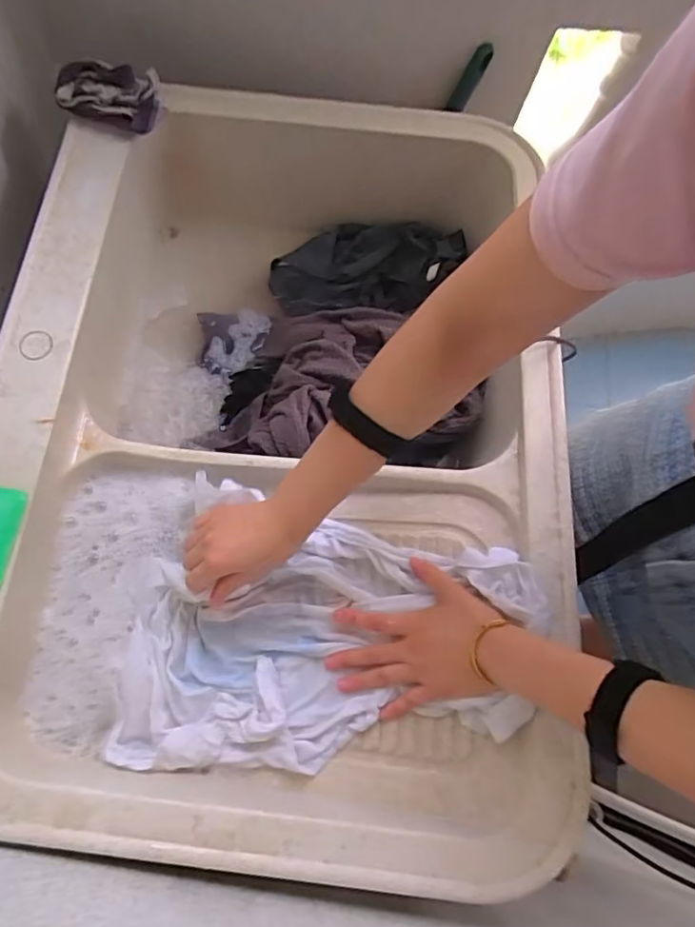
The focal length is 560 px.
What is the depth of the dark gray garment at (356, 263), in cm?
81.6
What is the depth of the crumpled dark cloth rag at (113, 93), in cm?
68.0
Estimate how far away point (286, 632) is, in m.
0.490
